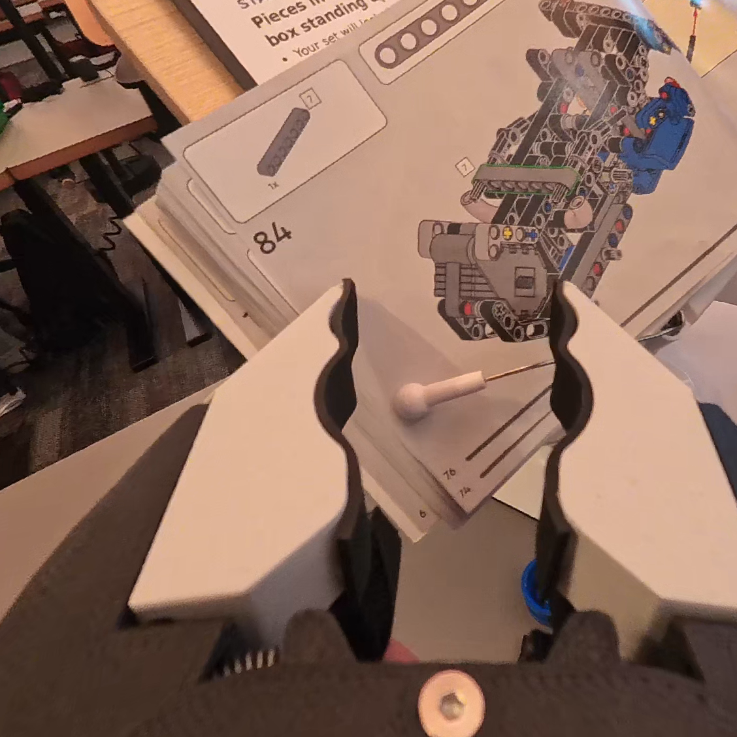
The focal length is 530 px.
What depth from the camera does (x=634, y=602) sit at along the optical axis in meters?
0.060

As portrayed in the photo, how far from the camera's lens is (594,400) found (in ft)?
0.284

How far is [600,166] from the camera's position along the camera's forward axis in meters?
0.152

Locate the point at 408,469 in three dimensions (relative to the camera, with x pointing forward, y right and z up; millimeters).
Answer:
(155, 14, -29)

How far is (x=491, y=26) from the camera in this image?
0.152 meters

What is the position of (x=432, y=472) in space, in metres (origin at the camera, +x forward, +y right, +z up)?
(0.153, 0.021, -0.030)

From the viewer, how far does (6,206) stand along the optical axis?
1.931 meters

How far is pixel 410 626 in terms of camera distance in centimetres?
30.0

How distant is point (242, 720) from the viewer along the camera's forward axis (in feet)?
0.172

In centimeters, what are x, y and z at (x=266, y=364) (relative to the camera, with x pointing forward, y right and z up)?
(10.5, -1.8, 0.1)

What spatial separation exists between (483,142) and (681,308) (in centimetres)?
8.5

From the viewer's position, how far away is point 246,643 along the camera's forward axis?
0.225 feet

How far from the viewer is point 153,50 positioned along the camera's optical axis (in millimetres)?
159
